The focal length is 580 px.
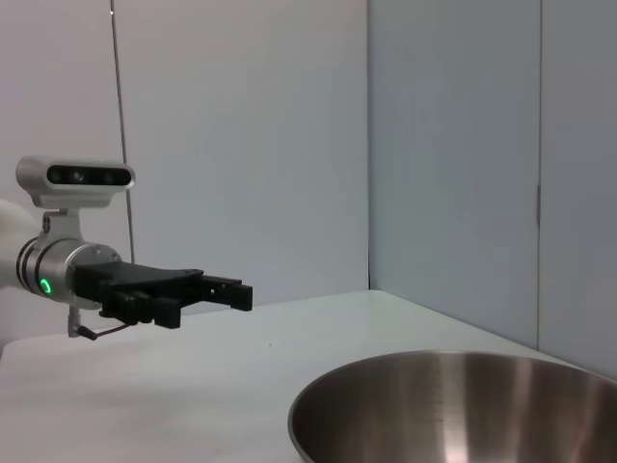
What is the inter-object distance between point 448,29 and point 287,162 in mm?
323

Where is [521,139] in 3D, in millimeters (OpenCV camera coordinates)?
(228, -104, 651)

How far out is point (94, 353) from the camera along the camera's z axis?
74.5 cm

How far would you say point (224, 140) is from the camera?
35.46 inches

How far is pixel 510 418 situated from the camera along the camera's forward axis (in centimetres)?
40.7

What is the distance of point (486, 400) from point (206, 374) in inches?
13.43

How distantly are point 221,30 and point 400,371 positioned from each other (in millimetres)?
635

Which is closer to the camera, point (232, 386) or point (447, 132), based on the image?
point (232, 386)

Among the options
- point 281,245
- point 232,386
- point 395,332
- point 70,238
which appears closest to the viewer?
point 70,238

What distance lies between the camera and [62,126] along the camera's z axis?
808mm

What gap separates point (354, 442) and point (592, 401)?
0.511 ft

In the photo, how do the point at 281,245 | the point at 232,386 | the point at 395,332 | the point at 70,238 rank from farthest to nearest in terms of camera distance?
the point at 281,245
the point at 395,332
the point at 232,386
the point at 70,238

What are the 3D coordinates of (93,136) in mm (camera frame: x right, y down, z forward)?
(-310, -135, 825)

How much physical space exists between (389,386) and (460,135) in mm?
425

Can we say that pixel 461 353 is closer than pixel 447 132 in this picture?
Yes

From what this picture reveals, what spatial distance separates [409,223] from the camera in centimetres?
89.6

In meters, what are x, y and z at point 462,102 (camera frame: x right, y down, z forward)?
(0.187, -0.166, 0.747)

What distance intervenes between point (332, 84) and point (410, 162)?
19.9 centimetres

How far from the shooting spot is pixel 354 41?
97.1 cm

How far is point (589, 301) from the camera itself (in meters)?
0.577

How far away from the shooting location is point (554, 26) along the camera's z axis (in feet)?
1.949

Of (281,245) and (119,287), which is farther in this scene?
(281,245)

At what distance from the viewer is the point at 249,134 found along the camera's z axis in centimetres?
91.6
